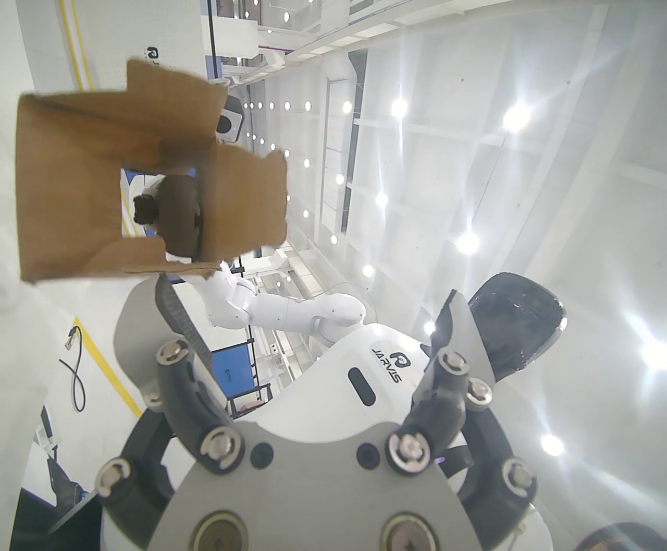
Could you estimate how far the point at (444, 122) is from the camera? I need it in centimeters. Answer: around 387.3 centimeters
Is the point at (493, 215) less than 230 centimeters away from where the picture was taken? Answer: no
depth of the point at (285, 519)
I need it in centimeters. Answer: around 4.6 centimeters
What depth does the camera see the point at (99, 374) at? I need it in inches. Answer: around 60.7 inches
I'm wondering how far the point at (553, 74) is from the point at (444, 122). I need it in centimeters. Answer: around 144.1 centimeters
